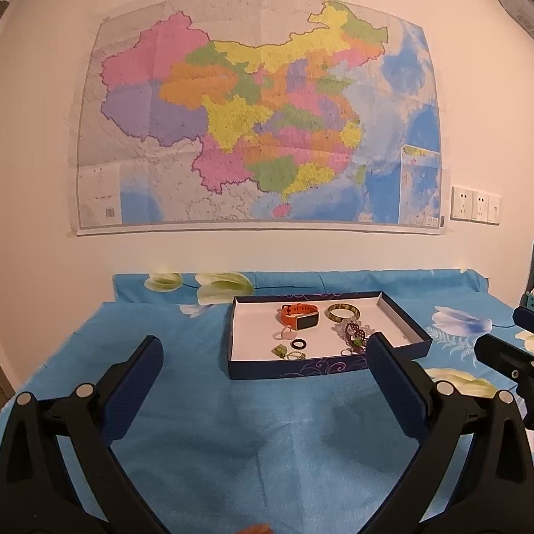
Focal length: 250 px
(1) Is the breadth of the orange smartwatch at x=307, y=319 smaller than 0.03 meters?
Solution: no
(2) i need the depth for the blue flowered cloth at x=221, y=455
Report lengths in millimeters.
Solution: 188 millimeters
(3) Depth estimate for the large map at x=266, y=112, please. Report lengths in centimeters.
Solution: 44.7 centimeters
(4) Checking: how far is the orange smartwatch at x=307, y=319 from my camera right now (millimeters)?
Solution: 406 millimeters
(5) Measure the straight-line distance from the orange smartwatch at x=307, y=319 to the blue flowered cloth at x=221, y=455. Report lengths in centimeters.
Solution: 26.2 centimeters
